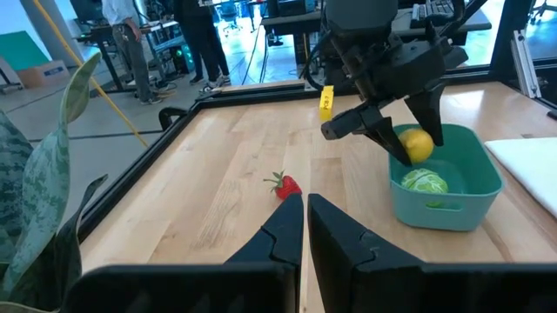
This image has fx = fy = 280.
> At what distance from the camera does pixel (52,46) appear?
approximately 495.1cm
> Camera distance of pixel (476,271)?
approximately 3.5cm
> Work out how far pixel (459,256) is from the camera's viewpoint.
approximately 27.4cm
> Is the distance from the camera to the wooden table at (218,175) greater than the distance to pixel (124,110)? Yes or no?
no
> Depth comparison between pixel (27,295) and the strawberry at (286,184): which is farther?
the strawberry at (286,184)
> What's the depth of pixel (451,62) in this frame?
approximately 31.2cm
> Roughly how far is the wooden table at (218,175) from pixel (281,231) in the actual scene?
approximately 40.4cm
